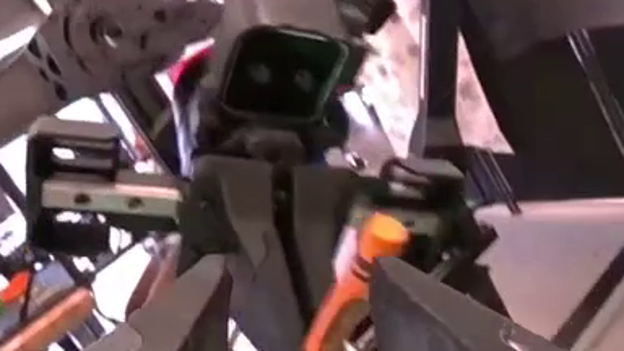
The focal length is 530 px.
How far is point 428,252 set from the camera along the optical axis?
27.1 cm

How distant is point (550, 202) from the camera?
2381 millimetres

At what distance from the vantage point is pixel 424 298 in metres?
0.085

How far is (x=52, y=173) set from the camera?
20.9 centimetres

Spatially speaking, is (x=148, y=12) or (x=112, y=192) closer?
(x=112, y=192)

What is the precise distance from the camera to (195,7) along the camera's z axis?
28.4cm

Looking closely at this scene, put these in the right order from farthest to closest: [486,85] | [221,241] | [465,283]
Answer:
1. [486,85]
2. [465,283]
3. [221,241]

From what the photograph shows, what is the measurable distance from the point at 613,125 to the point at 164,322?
2.170 metres

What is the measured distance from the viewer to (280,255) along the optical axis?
190mm

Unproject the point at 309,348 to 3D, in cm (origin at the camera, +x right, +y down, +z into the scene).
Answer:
(-0.1, 5.5, 16.8)

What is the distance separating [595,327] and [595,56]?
0.883m

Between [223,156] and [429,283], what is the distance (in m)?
0.134

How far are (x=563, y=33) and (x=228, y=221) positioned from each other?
195.9cm

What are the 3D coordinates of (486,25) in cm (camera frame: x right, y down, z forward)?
(64.0, -55.9, 206.2)

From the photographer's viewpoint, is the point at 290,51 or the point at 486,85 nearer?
the point at 290,51

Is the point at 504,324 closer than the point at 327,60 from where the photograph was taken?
Yes

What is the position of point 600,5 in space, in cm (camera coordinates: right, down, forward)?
(88.9, -52.8, 176.2)

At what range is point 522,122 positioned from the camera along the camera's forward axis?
7.214ft

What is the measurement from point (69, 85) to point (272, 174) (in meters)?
0.169

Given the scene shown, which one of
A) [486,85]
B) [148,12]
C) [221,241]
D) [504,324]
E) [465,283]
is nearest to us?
[504,324]

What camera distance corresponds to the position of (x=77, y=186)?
20.8 centimetres

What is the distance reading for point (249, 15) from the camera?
0.685 ft

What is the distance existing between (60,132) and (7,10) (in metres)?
3.118
